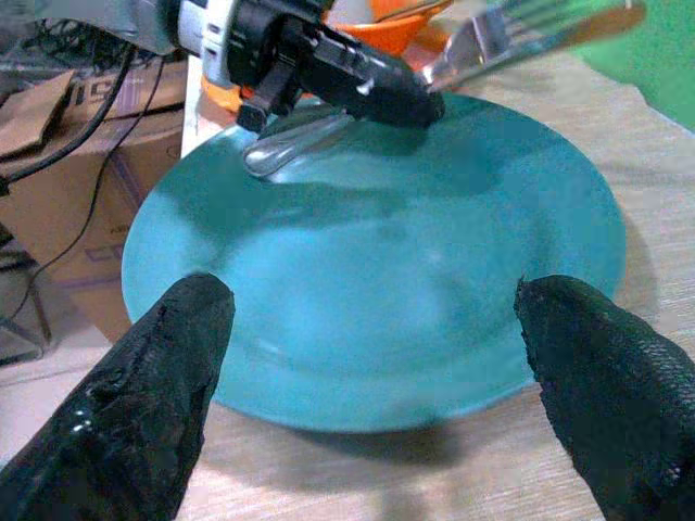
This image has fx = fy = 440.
point column 285, row 263 z distance from camera: 0.22 m
closest to lens, point column 182, row 167 or point column 432, row 386: point column 432, row 386
point column 321, row 350-point column 637, row 137 closer to camera: point column 321, row 350
point column 282, row 448 range from camera: 0.16 m
distance point column 282, row 448 to point column 637, row 137: 0.27 m
point column 175, row 465 depth (from camera): 0.07 m
